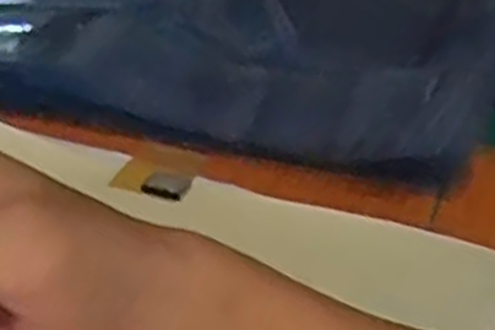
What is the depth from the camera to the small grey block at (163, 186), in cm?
55.9
